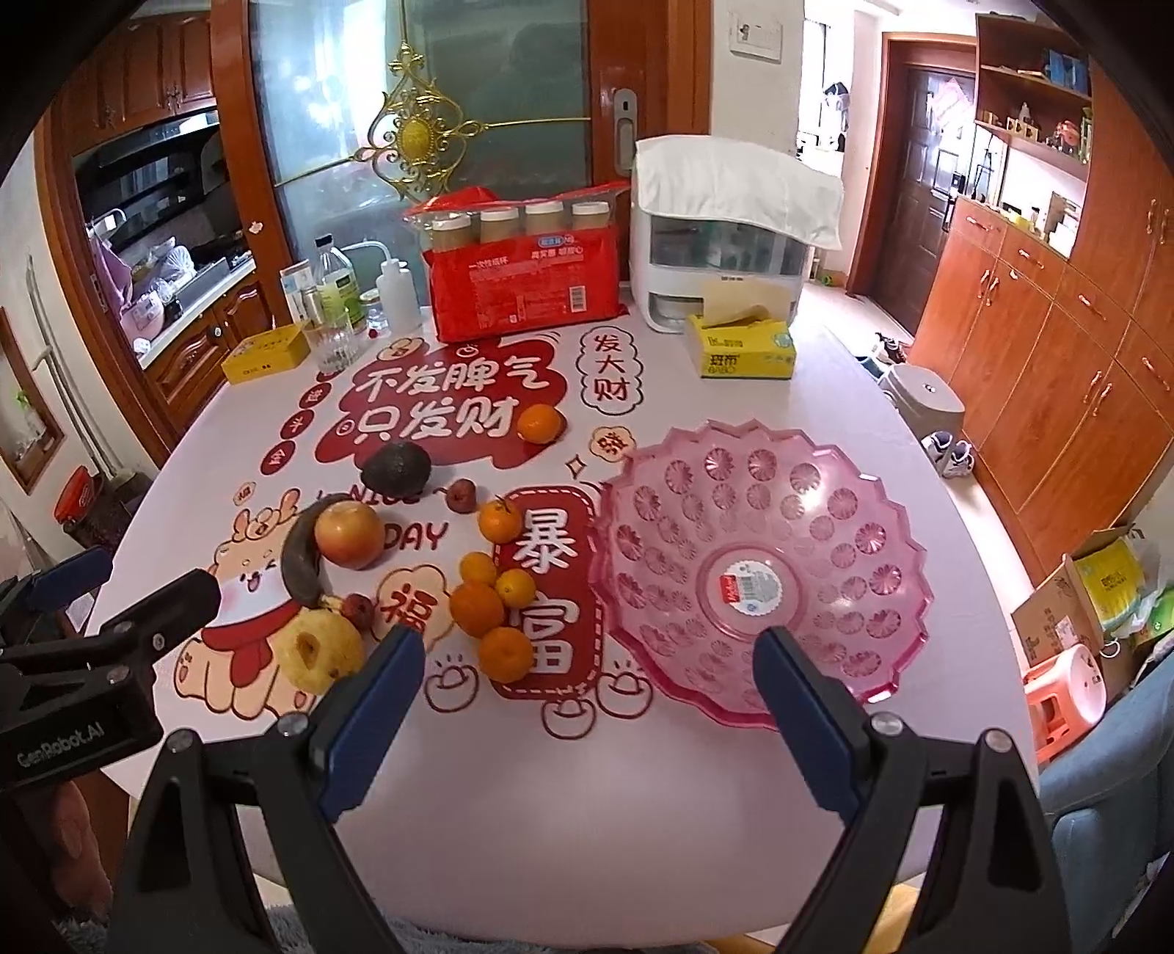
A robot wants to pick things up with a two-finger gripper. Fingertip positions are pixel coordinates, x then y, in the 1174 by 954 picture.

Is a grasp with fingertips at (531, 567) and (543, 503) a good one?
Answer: No

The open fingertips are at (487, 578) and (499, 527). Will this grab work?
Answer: No

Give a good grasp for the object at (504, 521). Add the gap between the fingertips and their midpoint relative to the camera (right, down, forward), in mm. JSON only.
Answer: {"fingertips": [[474, 532], [531, 525]], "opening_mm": 52, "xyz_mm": [-77, 21, 399]}

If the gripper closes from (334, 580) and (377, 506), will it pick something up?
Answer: Yes

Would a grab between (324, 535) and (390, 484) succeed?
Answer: No

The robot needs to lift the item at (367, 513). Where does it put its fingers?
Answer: [[319, 567], [389, 514]]

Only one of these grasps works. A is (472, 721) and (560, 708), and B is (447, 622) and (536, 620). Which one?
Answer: B

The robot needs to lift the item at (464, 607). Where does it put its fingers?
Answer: [[449, 631], [542, 616]]

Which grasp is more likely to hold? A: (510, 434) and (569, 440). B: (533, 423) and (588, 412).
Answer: A

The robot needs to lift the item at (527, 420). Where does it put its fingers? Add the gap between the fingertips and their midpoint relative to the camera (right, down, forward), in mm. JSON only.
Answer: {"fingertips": [[510, 433], [570, 438]], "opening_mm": 67, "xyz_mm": [-52, -75, 478]}

